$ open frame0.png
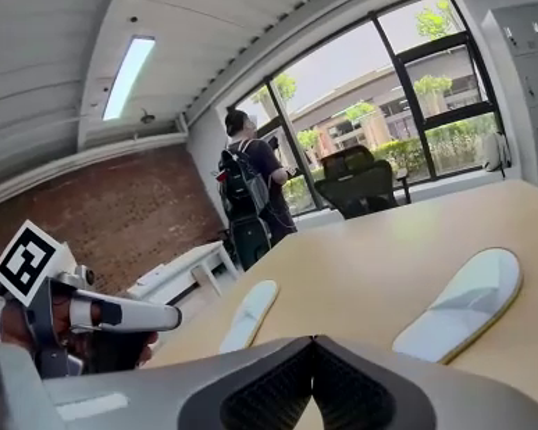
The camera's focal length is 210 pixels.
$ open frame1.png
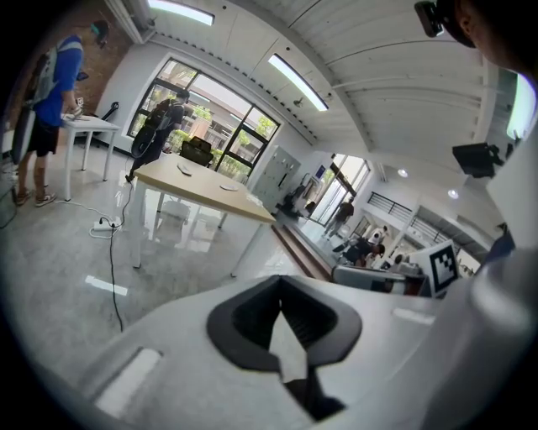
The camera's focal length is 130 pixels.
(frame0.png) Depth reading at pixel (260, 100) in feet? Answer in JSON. {"result_ft": 10.1}
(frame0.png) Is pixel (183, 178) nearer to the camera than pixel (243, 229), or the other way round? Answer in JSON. {"result": "pixel (243, 229)"}
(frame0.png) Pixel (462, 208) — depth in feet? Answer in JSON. {"result_ft": 1.4}
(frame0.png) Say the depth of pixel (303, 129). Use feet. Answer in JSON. {"result_ft": 9.4}
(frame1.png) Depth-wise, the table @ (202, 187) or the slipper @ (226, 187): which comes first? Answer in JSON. {"result": "table"}
